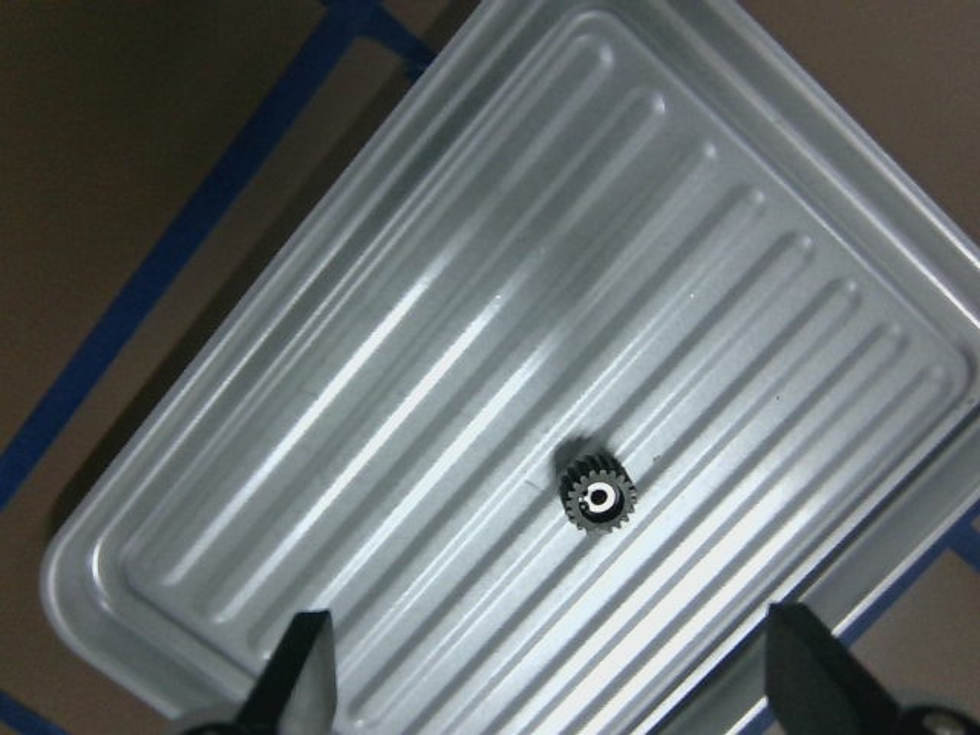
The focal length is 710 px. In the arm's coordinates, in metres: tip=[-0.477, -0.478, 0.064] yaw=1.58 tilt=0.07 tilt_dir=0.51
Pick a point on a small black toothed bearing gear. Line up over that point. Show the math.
Small black toothed bearing gear: pixel (597, 486)
Going straight down, the gripper lands at: (526, 527)
Gap right in the picture ≈ 0.020 m
Gap up in the picture ≈ 0.016 m
Picture right, in the arm's axes = (cos(yaw), sin(yaw)) = (cos(1.58), sin(1.58)) = (-0.009, 1.000)
Picture up, in the arm's axes = (-sin(yaw), cos(yaw)) = (-1.000, -0.009)
Move = gap right × picture right + gap up × picture up = 0.020 × (-0.009, 1.000) + 0.016 × (-1.000, -0.009) = (-0.016, 0.020) m
New position = tip + move = (-0.477, -0.478) + (-0.016, 0.020) = (-0.493, -0.458) m
Length of the move = √((-0.016)² + 0.020²) = 0.026 m
Lined up before moving (within 0.02 m)? 0.026 ≥ 0.02, so no
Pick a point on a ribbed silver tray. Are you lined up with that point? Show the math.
Ribbed silver tray: pixel (617, 233)
Going straight down, the gripper lands at: (526, 527)
Gap right in the picture ≈ 0.026 m
Gap up in the picture ≈ 0.089 m
Picture right, in the arm's axes = (cos(yaw), sin(yaw)) = (cos(1.58), sin(1.58)) = (-0.009, 1.000)
Picture up, in the arm's axes = (-sin(yaw), cos(yaw)) = (-1.000, -0.009)
Move = gap right × picture right + gap up × picture up = 0.026 × (-0.009, 1.000) + 0.089 × (-1.000, -0.009) = (-0.089, 0.025) m
New position = tip + move = (-0.477, -0.478) + (-0.089, 0.025) = (-0.566, -0.453) m
Length of the move = √((-0.089)² + 0.025²) = 0.092 m
Lined up (within 0.02 m)? 0.092 ≥ 0.02, so no
